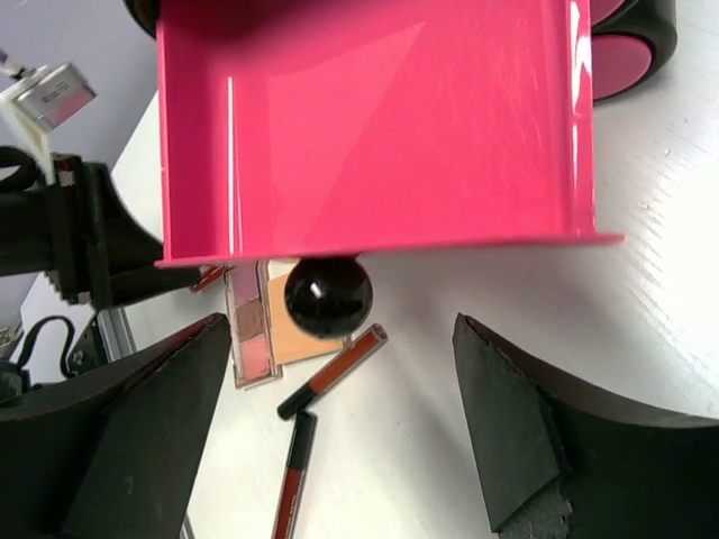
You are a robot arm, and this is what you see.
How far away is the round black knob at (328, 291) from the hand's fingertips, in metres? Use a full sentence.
The distance separating the round black knob at (328, 291) from the fingertips is 0.013 m.
